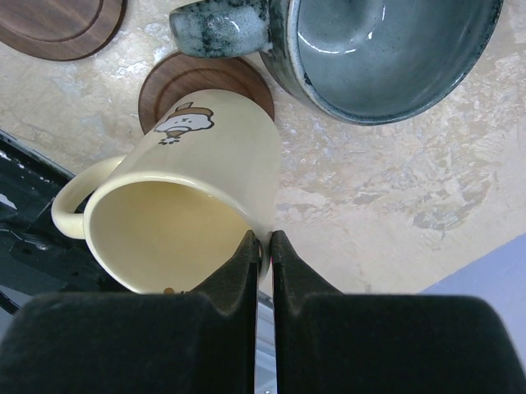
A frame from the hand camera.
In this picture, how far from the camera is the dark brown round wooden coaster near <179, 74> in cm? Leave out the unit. 19.7
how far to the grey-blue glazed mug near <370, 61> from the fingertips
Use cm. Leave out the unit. 12.1
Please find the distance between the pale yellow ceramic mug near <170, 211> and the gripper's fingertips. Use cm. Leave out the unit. 6.3
